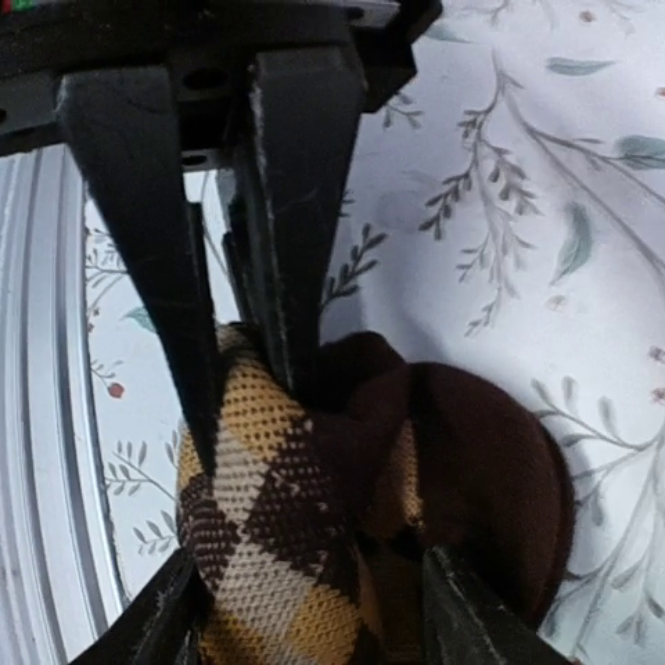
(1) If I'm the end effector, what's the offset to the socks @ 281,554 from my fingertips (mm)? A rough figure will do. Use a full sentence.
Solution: Using the gripper's own axes, the move from the fingertips to the socks @ 281,554 is 6 mm to the left, 20 mm up and 11 mm back.
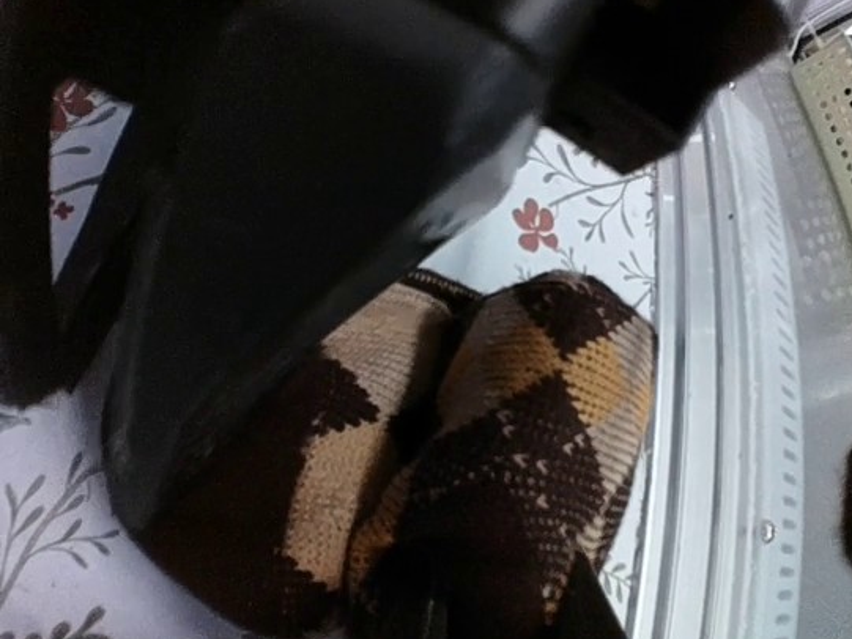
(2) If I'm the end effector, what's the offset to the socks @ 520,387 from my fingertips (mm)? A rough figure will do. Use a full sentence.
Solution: Using the gripper's own axes, the move from the fingertips to the socks @ 520,387 is 3 mm to the right, 35 mm up and 13 mm forward.
